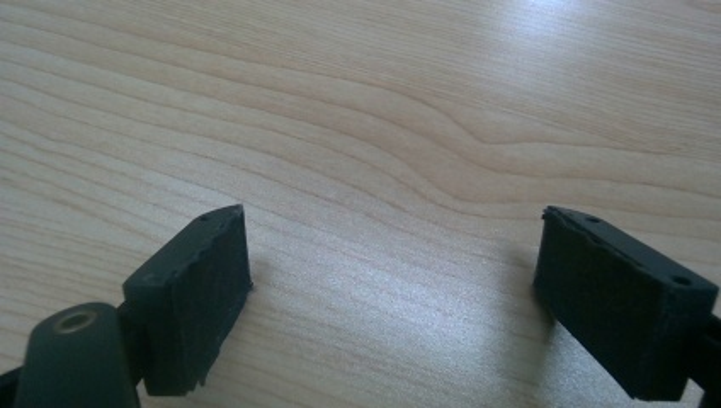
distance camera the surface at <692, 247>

approximately 107 millimetres

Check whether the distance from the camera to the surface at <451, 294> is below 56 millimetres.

no

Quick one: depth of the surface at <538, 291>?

approximately 100 millimetres

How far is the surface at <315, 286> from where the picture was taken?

approximately 102 millimetres

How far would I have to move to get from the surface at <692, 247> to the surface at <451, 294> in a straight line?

approximately 73 millimetres

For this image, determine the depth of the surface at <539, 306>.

approximately 99 millimetres

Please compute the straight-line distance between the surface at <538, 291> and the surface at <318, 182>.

approximately 71 millimetres

